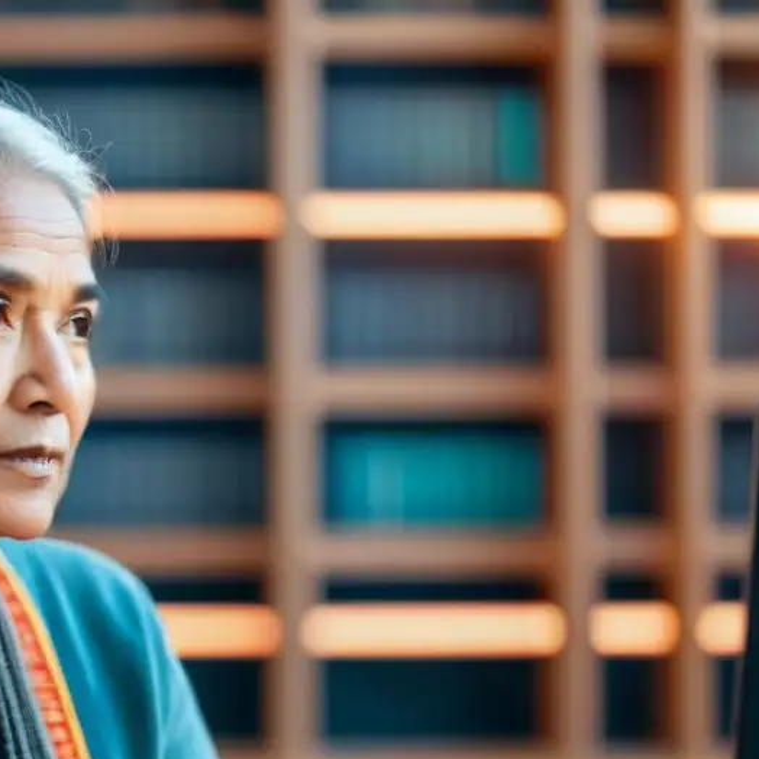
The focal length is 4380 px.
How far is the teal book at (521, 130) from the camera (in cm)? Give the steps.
Endpoints: (518, 86), (518, 186)
Actual size ≈ 8.9 cm
Apparent size = 186 - 86 = 100 px
Distance from the camera = focal length * actual size / apparent size = 4380 * 8.9 / 100 = 389.8 cm
